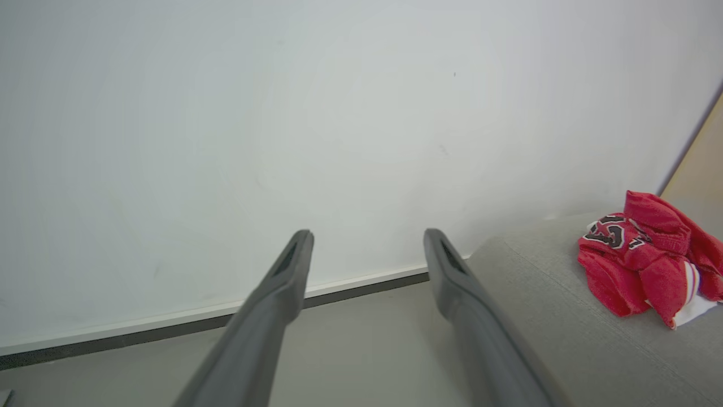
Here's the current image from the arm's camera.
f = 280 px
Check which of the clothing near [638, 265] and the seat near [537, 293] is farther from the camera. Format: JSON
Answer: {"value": "seat"}
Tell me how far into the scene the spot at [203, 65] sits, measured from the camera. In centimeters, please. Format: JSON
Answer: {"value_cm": 41.0}
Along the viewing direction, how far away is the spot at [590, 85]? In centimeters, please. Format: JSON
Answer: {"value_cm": 74.9}
